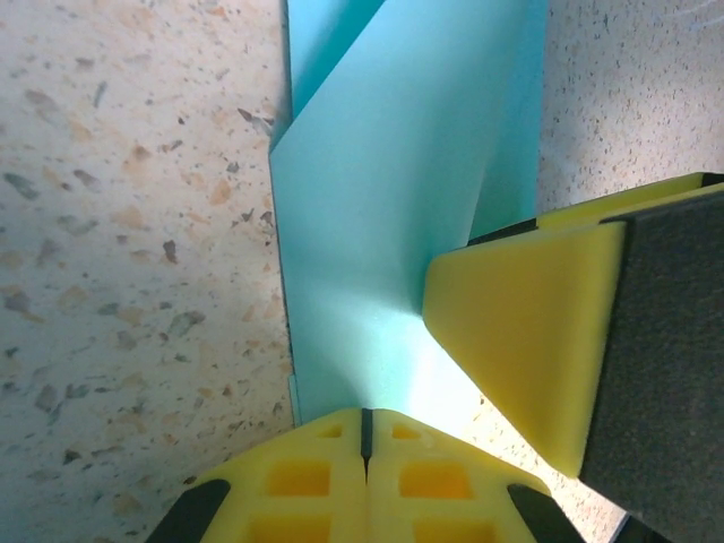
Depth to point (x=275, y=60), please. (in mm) 75 mm.
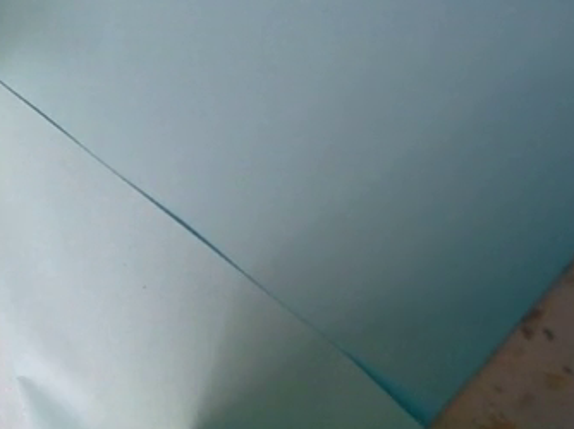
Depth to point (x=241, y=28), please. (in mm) 70 mm.
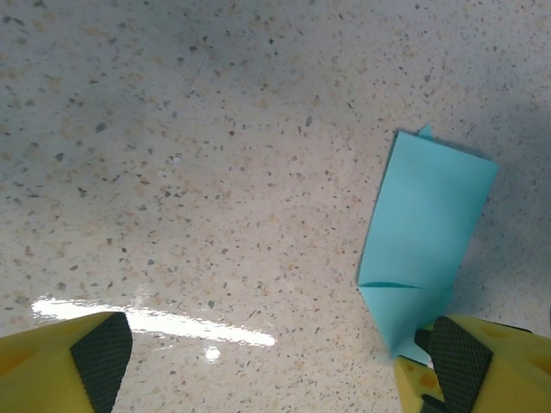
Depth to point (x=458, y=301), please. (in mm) 264 mm.
